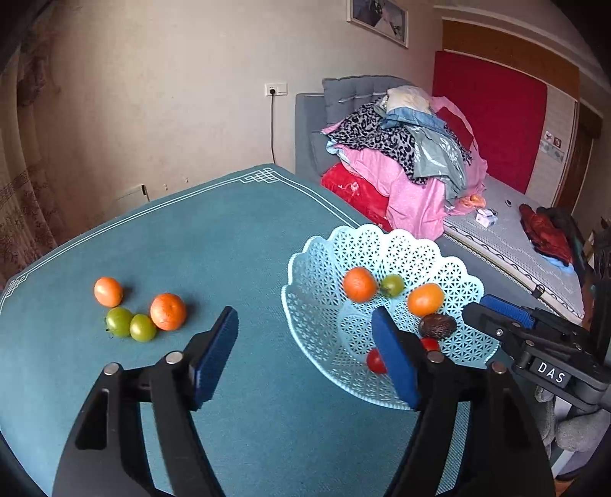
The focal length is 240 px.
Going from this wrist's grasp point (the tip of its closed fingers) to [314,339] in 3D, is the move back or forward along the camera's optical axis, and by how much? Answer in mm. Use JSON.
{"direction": "forward", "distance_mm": 47}

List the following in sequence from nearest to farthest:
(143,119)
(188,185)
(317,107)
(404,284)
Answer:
(404,284) → (143,119) → (188,185) → (317,107)

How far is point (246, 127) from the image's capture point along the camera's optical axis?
4.500 feet

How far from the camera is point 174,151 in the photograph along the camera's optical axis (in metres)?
1.150

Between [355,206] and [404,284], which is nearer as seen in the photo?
[404,284]

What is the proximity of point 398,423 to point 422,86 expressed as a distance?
361.9 cm

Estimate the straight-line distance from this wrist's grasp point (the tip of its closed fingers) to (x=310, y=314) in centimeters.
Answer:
8.0

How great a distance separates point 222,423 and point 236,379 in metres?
0.047

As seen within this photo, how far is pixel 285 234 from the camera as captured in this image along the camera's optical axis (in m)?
0.347

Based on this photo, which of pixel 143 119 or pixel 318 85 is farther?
pixel 318 85

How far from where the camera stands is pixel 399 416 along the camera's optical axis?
15.9 cm

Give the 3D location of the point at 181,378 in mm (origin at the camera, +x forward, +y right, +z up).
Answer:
(63, -41, -43)

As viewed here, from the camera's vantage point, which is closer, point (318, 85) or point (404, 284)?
point (404, 284)

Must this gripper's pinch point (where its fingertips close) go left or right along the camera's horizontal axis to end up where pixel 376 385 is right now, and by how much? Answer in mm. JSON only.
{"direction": "right", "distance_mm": 57}

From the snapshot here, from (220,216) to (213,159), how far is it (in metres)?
1.179

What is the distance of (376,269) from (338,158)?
4.697ft

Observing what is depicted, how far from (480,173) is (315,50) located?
1.753m

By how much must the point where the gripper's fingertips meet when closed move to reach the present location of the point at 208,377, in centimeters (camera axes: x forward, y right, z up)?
(-6.1, -3.3, -1.0)

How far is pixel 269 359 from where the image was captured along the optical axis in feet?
0.672

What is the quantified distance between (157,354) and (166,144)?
1.322 meters

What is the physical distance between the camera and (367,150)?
1291 millimetres

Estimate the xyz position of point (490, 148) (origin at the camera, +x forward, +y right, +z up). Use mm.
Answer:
(2189, 2515, 1371)

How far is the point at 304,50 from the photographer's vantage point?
1.249m

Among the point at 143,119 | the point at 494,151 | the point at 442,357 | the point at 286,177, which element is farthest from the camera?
the point at 494,151

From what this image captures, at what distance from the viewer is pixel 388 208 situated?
1.224m

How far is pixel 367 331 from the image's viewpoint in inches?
8.74

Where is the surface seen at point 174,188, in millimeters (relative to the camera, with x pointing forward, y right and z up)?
(1267, -801, 386)
